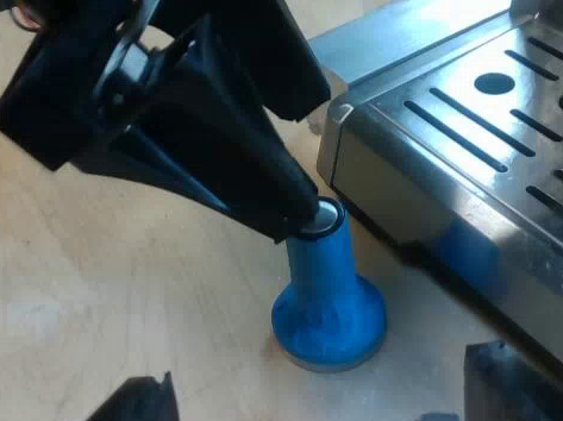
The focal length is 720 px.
For this photo, is the spot at pixel (x=231, y=228) or the spot at pixel (x=220, y=406) closer to the camera? Reply in plain English.
Comparing the spot at pixel (x=231, y=228) with the spot at pixel (x=220, y=406), the nearer to the camera is the spot at pixel (x=220, y=406).
The spot at pixel (x=520, y=10) is how far from the camera? Reply in plain English.
The spot at pixel (x=520, y=10) sits 39.1 cm from the camera.
What distance separates the spot at pixel (x=52, y=277) from the camera? Reply in plain English.
In camera coordinates, the spot at pixel (x=52, y=277) has a depth of 37.4 cm.
Need depth of the spot at pixel (x=95, y=121) from the camera. Reply in plain English.
The photo places the spot at pixel (x=95, y=121) at a depth of 19.1 cm.
Depth to the spot at pixel (x=204, y=242), please. Reply in plain English.
From where the picture was taken, the spot at pixel (x=204, y=242) is about 37.9 cm away.
Straight-line distance, the spot at pixel (x=220, y=406) to the spot at pixel (x=520, y=10)? Reply in plain English.
Measured point to point, the spot at pixel (x=220, y=406) and the spot at pixel (x=520, y=10) are 25.8 cm apart.
Quick one: depth of the spot at pixel (x=351, y=132)? Reply in plain English.
The camera is separated from the spot at pixel (x=351, y=132) by 34.5 cm.
